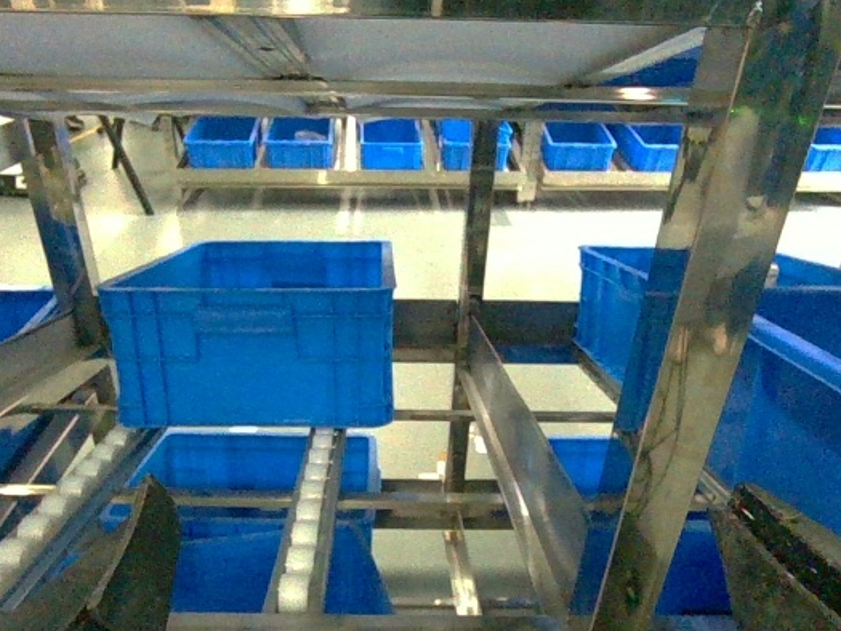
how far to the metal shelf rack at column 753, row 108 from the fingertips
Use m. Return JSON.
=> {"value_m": 0.236}
